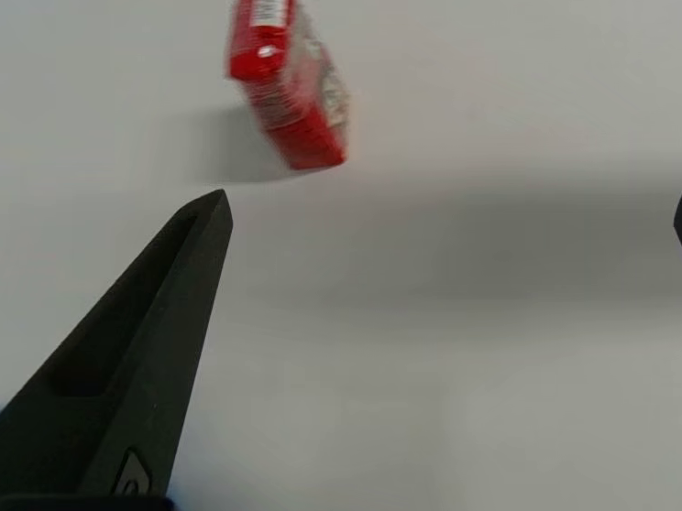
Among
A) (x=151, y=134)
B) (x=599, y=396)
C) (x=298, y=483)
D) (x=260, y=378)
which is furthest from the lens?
(x=151, y=134)

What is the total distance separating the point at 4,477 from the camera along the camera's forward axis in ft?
0.228

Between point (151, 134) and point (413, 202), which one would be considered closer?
point (413, 202)

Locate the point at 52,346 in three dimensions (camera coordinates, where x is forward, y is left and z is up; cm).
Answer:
(33.9, 15.2, -4.8)

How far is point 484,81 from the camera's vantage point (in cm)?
30.9

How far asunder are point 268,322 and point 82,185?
0.514ft

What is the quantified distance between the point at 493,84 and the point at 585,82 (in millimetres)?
48

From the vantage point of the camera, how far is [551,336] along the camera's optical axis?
25.5 cm

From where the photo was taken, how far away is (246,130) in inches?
13.74

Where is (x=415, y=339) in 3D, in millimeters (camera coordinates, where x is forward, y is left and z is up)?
(275, -35, -39)

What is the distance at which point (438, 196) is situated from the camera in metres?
0.296

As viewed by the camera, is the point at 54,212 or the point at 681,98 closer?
the point at 681,98

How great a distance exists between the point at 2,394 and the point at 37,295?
0.178 ft

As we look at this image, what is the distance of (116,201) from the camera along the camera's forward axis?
0.360 m

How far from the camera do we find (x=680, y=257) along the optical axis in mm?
247

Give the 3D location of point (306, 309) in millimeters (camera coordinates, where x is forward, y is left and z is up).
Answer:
(298, 16, -27)

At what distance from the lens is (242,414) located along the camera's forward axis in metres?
0.290

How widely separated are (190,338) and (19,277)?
1.002 feet

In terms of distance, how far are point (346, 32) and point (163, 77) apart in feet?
0.397

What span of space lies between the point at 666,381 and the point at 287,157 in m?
0.209

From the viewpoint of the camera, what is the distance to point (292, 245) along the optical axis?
12.33 inches

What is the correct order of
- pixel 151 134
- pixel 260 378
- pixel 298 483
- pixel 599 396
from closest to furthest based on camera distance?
pixel 599 396 < pixel 298 483 < pixel 260 378 < pixel 151 134

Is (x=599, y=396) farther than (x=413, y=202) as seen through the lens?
No
